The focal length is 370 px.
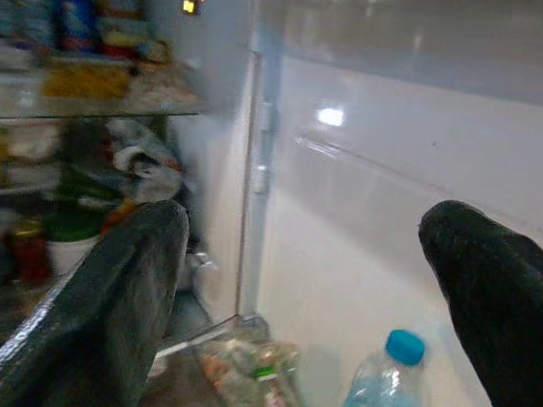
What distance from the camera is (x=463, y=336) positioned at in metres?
0.083

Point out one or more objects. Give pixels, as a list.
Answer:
- crumpled clear bag (251, 376)
- water bottle (380, 380)

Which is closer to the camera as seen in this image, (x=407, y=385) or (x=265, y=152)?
(x=407, y=385)

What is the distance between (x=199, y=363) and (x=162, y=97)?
1.229 ft

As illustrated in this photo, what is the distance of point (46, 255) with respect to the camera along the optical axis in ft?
1.901

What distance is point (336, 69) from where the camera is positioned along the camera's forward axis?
34.4 centimetres

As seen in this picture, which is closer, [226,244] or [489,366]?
[489,366]

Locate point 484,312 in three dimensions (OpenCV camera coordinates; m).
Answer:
(0.043, 0.022, 0.074)

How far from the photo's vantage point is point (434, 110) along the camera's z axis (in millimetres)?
267

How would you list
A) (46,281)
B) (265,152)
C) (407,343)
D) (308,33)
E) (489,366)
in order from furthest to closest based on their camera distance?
1. (46,281)
2. (265,152)
3. (308,33)
4. (407,343)
5. (489,366)

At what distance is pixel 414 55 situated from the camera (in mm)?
274

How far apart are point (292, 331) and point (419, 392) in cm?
19.3

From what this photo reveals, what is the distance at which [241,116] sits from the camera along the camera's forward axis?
1.654 feet

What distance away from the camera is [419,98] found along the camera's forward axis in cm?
27.6

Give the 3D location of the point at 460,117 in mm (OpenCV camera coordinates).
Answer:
(132, -60, 252)

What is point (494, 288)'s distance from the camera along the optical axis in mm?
70

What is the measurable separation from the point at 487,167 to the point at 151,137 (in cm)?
57.9

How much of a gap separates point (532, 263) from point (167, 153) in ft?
2.103
